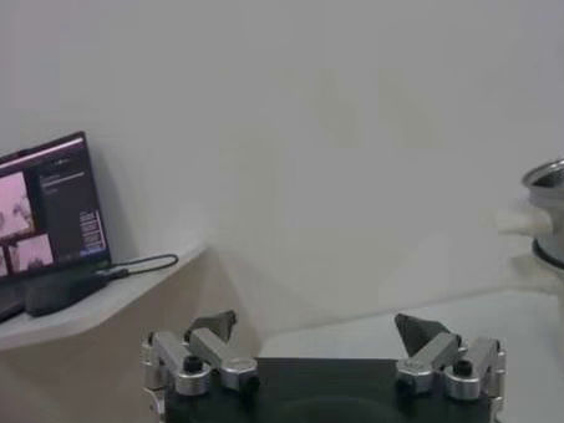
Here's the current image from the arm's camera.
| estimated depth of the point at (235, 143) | 74.6 cm |
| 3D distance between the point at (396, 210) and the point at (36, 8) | 77.7 cm |
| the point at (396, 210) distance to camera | 69.4 cm |
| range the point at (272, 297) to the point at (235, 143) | 29.2 cm |
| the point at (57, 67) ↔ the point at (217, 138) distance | 35.3 cm |
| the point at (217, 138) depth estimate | 75.4 cm |
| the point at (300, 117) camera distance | 71.3 cm |
